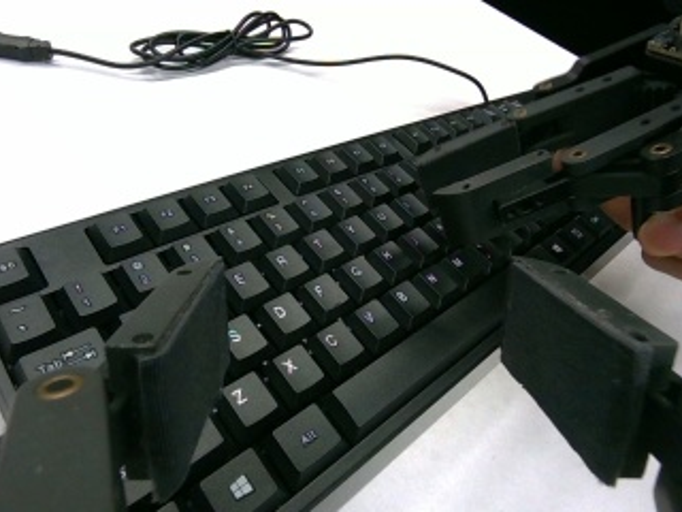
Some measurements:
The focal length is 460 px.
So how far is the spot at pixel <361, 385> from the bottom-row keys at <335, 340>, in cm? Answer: I get 1.8 cm.
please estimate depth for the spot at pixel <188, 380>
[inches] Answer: 3.1 in or so.
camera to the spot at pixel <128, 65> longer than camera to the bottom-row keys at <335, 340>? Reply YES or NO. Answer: YES
